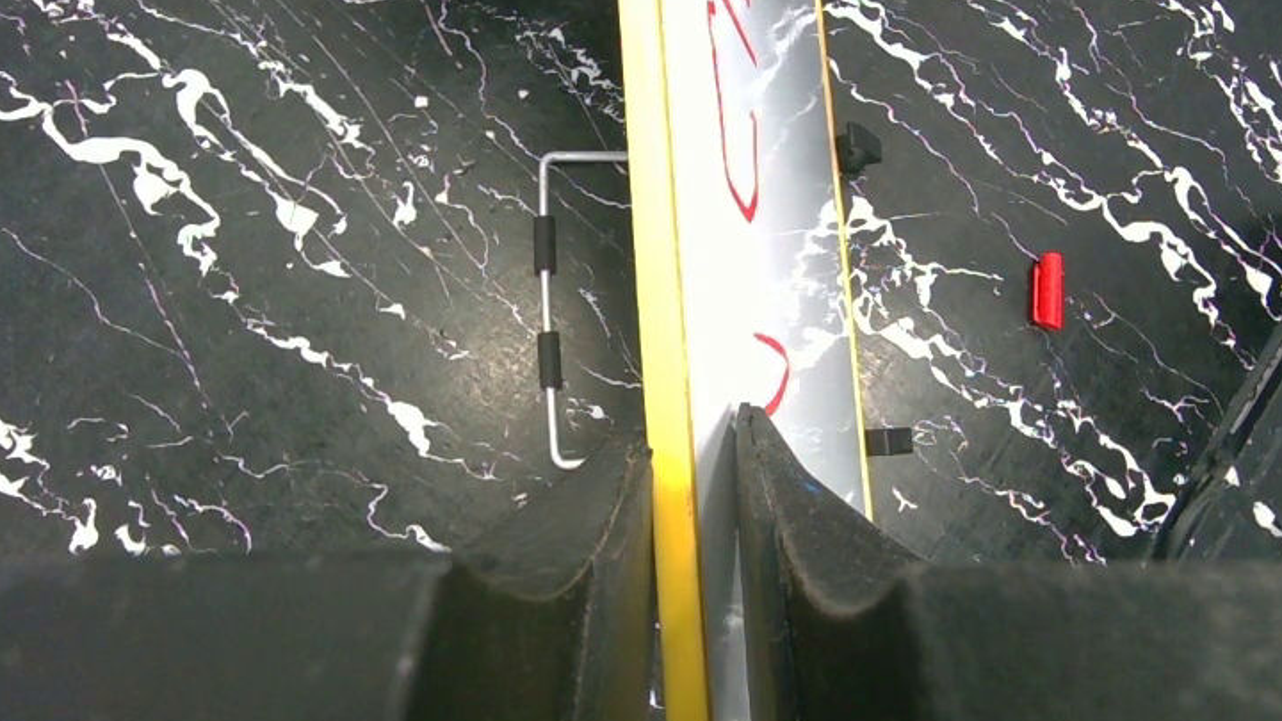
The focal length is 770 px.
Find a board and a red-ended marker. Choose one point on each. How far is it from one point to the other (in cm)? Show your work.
Board: at (746, 324), depth ≈ 16.3 cm
Red-ended marker: at (1051, 266), depth ≈ 42.3 cm
Difference across the image ≈ 18.4 cm
Depth difference = 42.3 - 16.3 = 26.0 cm
Distance = √(difference across the image² + depth difference²) = √(18.4² + 26.0²) = 31.9 cm
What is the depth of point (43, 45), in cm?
34.1
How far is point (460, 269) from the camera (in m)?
0.364
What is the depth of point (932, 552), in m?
0.395
